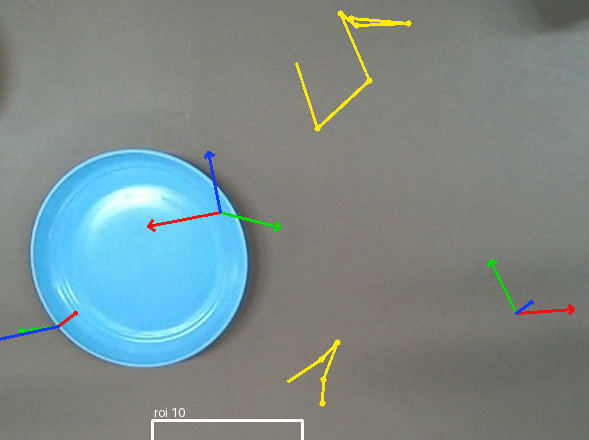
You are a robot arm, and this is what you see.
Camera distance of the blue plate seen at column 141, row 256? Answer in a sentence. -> Measured from the camera, the blue plate seen at column 141, row 256 is 0.530 metres away.
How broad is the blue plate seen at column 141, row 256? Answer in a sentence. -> The physical width of the blue plate seen at column 141, row 256 comes out to 0.201 metres.
